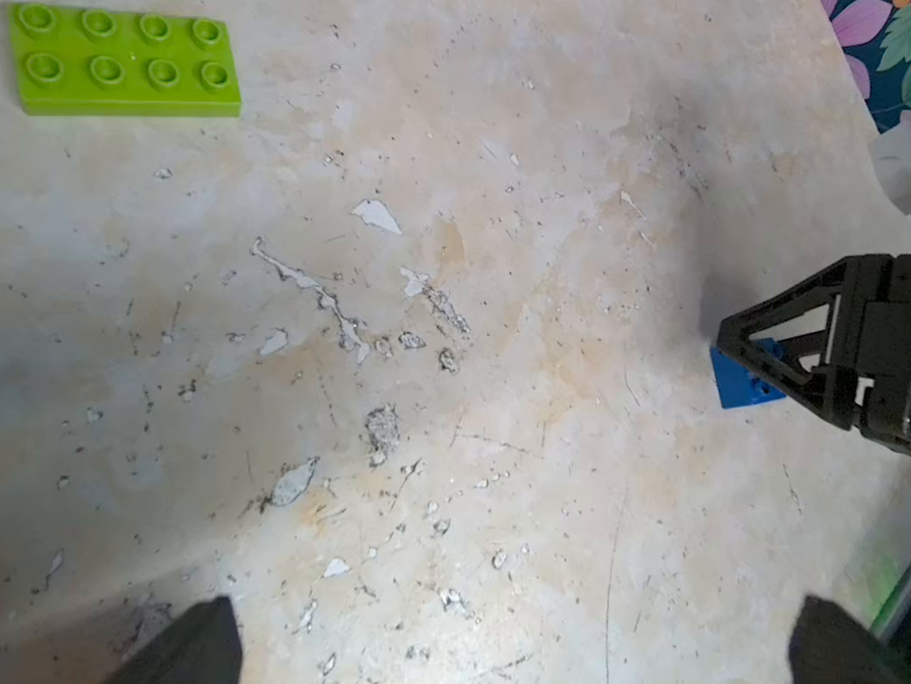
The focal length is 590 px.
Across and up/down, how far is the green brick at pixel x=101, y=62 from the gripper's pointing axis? left: 13.8 centimeters and up: 6.6 centimeters
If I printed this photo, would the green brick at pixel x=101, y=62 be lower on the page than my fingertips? no
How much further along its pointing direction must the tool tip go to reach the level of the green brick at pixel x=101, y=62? 14.3 centimeters
